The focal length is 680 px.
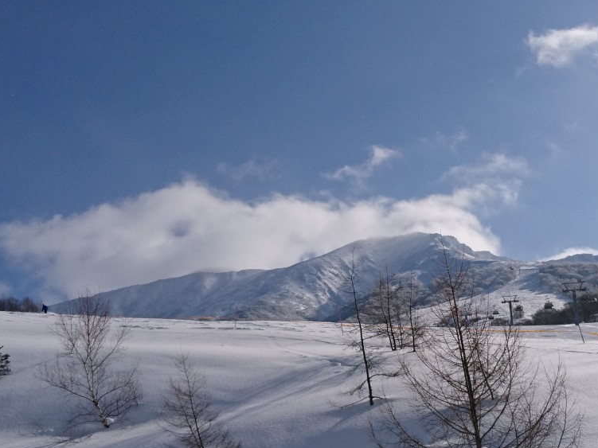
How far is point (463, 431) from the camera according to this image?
43.7ft

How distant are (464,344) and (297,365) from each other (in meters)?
23.1

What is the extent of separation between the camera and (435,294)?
16347mm

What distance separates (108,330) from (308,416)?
23.5 meters

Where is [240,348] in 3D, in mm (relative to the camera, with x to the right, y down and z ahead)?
(-3601, 8031, 43131)

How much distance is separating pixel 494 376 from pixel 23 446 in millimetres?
22442

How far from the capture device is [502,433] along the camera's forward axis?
14.7 m

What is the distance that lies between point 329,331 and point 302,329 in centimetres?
240

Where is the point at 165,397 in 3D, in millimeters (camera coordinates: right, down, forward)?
(-6232, 8346, 32339)

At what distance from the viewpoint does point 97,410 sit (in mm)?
31853

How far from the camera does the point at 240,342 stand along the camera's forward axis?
45.8 metres

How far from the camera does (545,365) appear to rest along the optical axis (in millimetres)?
30349

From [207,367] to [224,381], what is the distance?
2.66 meters

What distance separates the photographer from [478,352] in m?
13.8

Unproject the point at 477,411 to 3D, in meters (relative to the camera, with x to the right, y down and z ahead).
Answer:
(3.99, 4.21, 14.47)

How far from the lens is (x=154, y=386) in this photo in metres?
34.5

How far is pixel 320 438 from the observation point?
24.8 meters

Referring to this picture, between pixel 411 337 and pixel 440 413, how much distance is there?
22.3m
